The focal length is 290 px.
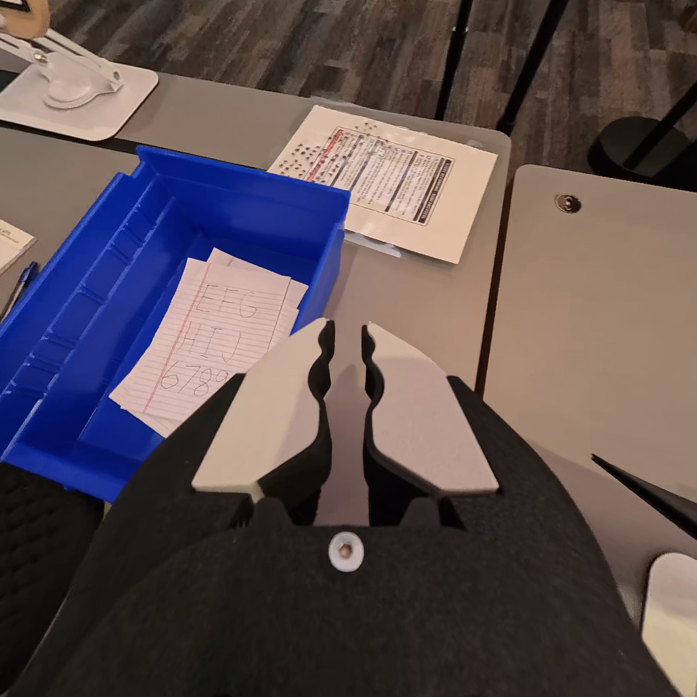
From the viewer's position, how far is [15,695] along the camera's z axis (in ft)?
0.124

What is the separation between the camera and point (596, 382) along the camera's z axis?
1.058 feet

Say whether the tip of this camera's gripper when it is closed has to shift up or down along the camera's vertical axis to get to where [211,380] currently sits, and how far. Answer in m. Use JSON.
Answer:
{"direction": "down", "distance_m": 0.044}

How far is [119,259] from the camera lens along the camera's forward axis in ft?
0.922

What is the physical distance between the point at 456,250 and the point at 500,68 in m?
1.991

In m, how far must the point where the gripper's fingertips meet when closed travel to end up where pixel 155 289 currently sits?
0.287

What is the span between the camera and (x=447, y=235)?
355mm

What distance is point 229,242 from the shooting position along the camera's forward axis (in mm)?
357

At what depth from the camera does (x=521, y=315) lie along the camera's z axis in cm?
35.1

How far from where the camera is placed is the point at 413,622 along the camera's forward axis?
0.041 meters

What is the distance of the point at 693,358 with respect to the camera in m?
0.329

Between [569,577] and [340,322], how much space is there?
286 mm

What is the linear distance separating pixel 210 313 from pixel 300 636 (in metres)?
0.331

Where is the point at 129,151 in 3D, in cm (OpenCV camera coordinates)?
(-31.3, -28.1, 41.7)

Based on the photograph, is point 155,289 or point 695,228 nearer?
point 155,289

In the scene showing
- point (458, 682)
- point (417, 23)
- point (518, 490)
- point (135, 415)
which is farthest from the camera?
point (417, 23)

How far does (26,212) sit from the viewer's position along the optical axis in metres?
0.384

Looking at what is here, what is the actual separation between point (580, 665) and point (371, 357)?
0.078 m

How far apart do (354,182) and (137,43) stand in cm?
247.5

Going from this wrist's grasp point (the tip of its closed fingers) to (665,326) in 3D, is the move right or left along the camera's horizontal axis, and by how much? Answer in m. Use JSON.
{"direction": "right", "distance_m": 0.373}

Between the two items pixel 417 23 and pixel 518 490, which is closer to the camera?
pixel 518 490

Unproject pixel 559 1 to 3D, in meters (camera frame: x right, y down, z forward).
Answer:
(0.308, -0.506, 0.427)

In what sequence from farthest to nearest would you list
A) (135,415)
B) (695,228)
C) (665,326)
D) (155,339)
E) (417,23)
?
(417,23) > (695,228) > (665,326) > (155,339) > (135,415)

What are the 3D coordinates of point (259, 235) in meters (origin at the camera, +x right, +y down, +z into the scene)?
(-0.101, -0.129, 0.333)

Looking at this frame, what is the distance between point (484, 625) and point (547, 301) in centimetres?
39.9

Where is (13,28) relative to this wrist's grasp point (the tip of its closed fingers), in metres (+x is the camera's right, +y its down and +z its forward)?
(-0.346, -0.322, 0.160)

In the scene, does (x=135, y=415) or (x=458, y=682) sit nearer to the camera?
(x=458, y=682)
